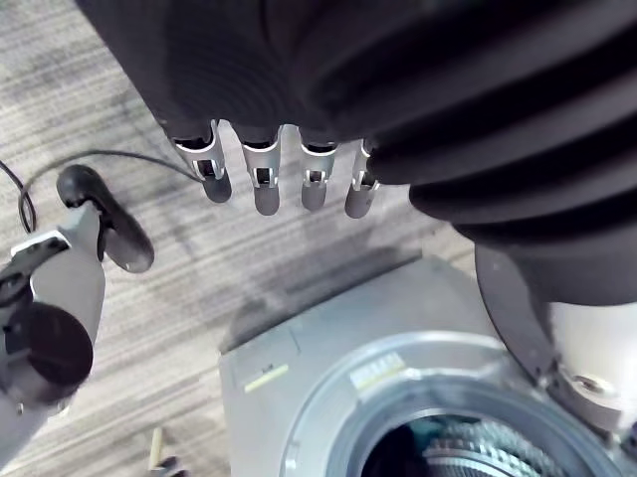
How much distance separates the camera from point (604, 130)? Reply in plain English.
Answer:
The estimated depth of point (604, 130) from the camera is 5.1 cm.
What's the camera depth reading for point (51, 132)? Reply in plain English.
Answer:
The distance between the lens and point (51, 132) is 44.1 cm.
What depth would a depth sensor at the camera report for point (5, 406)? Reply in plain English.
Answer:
Point (5, 406) sits 21.5 cm from the camera.
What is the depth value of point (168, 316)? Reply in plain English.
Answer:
The camera is separated from point (168, 316) by 64.1 cm.
